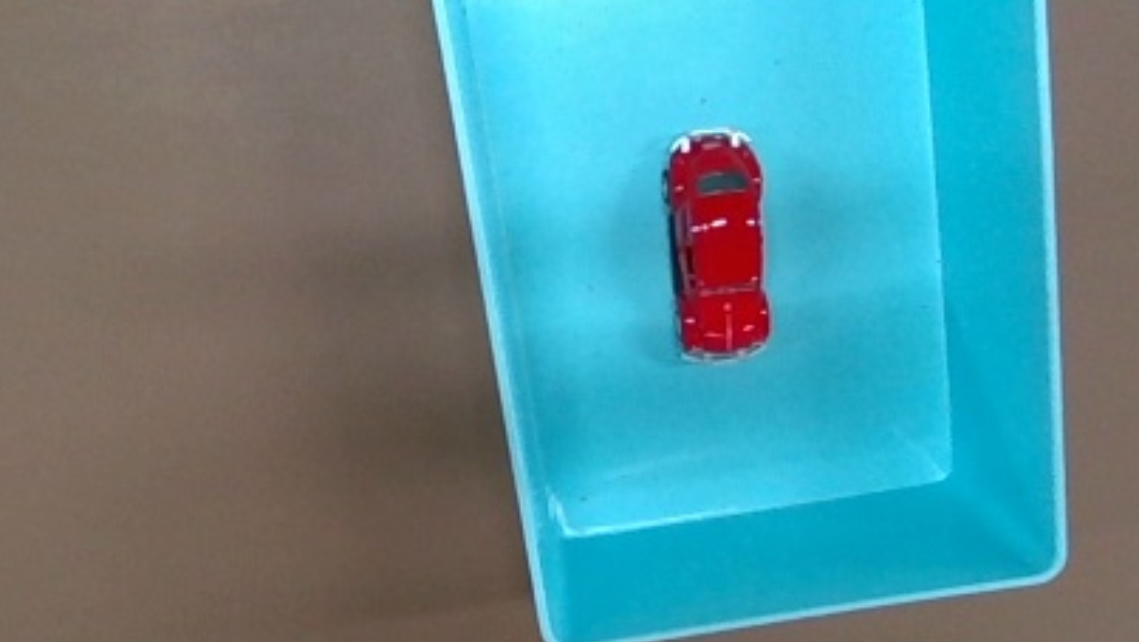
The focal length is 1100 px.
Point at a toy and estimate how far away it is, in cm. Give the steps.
Position in the image: (716, 250)
Edges: (709, 130), (725, 356)
Size in pixels = √((725 − 709)² + (356 − 130)²) = 227 px
Real size ≈ 11.1 cm
Distance from the camera = focal length × real size ÷ size in pixels = 1100 × 11.1 ÷ 227 = 53.8 cm
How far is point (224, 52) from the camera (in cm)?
53.1
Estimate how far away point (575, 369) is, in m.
0.571
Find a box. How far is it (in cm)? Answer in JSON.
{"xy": [804, 564], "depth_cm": 53.2}
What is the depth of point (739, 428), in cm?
57.8
